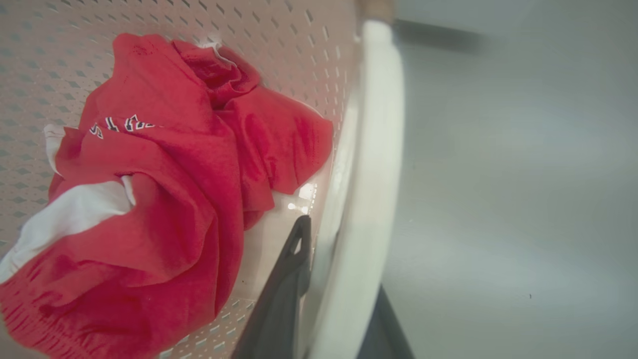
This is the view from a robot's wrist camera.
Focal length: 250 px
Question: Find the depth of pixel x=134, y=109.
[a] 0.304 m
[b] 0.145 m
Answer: [b]

